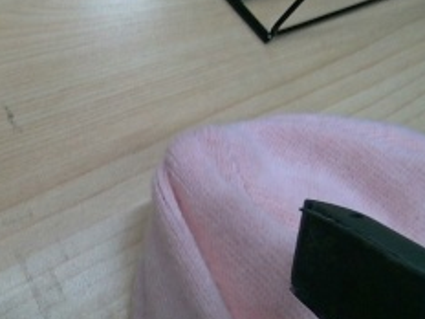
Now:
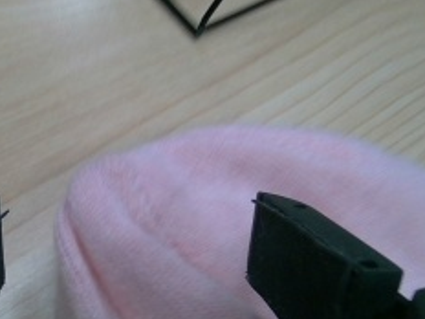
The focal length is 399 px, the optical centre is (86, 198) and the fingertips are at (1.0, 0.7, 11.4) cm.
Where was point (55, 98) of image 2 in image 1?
[135, 83]
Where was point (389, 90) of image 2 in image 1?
out of view
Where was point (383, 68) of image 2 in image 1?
out of view
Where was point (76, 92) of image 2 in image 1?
[153, 80]
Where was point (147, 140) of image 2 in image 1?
[234, 121]
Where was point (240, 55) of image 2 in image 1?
[308, 61]
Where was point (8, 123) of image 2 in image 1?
[90, 102]
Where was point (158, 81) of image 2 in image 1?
[230, 77]
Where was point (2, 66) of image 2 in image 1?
[86, 51]
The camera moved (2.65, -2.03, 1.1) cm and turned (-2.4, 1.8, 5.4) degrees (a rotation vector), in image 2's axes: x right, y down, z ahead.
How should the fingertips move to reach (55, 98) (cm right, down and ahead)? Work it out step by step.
Same point in image 1: (135, 83)
Lens distortion: small
Corrected for the turn = (135, 83) rotated by (2.4, -1.8, -5.4) degrees = (111, 61)
Disparity in x = 111 - 55 = 56 px
Pixels from centre = 111 - 86 = 25 px
Depth = (focal length · move right - pixels from centre · move ahead) / disparity = (399 · 2.65 - 25 · 1.1) / 56 = (1057.35 - 27.5) / 56 = 1029.85 / 56 = 18.4 cm
Right of the camera = (x - centre x) · depth / focal length = (55 - 86) · 18.4 / 399 = -1.4 cm
Down from the camera = (y - centre y) · depth / focal length = (98 - 198) · 18.4 / 399 = -4.6 cm
From the fingertips = (right, down, depth) - fingertips = (-1.4, -4.6, 18.4) - (1.0, 0.7, 11.4) = (-2.4, -5.3, 7.0) cm
Between the fingers? no
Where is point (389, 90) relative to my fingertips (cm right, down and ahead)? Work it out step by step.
Same point in image 1: out of view, so can't triangulate
Depth by eye ≈ 19.8 cm
Right of the camera ≈ 15.2 cm
Down from the camera ≈ -5.4 cm
From the fingertips = (right, down, depth) - fingertips = (15.2, -5.4, 19.8) - (1.0, 0.7, 11.4) = (14.2, -6.1, 8.4) cm
Between the fingers? no
